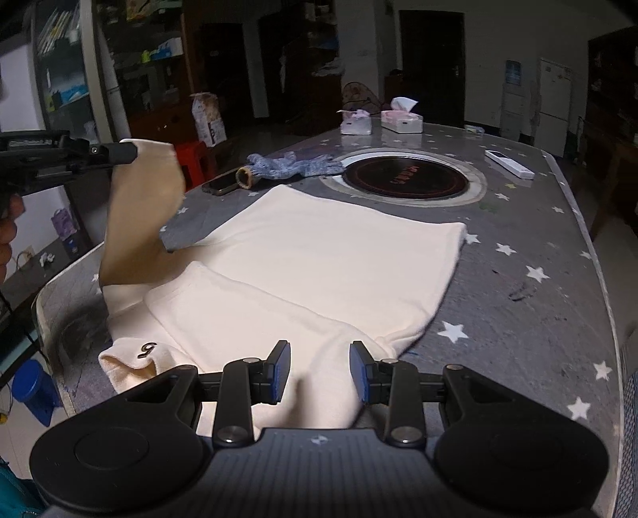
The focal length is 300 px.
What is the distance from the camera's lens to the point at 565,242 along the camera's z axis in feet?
1.009

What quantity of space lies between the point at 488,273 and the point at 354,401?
19.9 centimetres

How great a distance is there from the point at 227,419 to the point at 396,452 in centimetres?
3.8

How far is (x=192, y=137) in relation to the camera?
6.714 ft

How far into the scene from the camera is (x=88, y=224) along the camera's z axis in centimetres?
145.1

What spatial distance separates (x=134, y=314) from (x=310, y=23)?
4.135 metres

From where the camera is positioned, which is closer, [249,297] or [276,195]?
[249,297]

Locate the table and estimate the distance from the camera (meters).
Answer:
(530, 319), 0.219 meters

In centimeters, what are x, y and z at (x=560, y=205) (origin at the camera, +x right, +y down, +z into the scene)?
(44.0, -12.9, 39.6)

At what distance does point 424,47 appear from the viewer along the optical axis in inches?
132.95

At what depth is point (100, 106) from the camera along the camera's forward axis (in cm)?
111.2

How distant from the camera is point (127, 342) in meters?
0.201

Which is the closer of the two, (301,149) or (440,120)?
(301,149)

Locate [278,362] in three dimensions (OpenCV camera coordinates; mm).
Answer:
(-15, 32, 107)

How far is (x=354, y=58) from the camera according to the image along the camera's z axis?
3338 mm

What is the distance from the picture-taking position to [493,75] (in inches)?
122.38

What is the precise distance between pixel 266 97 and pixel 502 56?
12.721ft

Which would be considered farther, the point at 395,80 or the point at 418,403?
the point at 395,80
